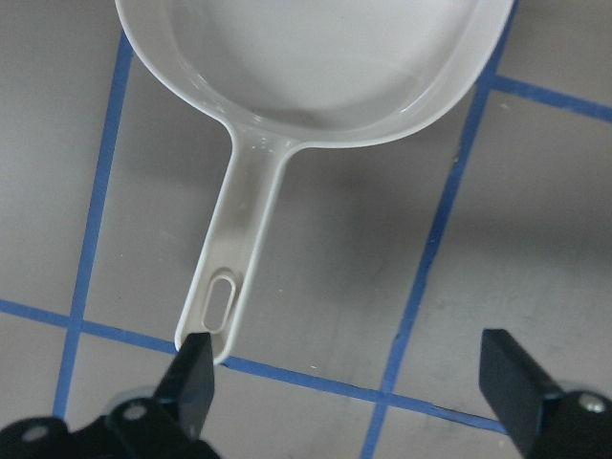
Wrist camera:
How far is the surface at (x=489, y=162) from the surface at (x=216, y=422)? (Unit: metres)
About 0.277 m.
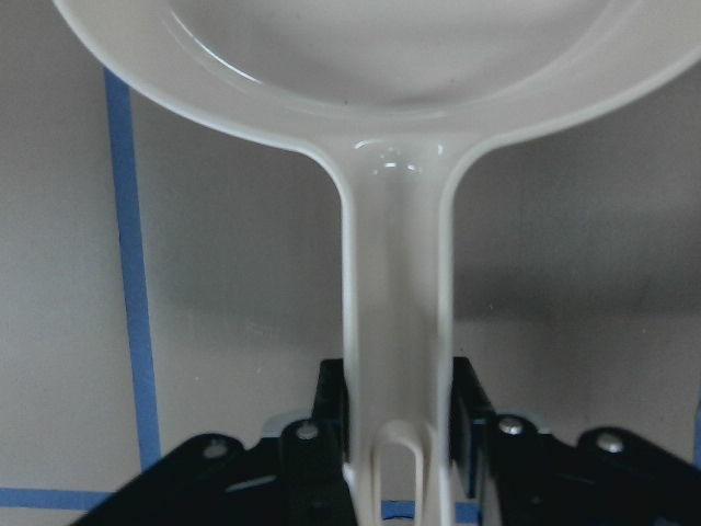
How far is the surface at (x=482, y=401) from the surface at (x=240, y=209)? (Unit: metres)
About 0.126 m.
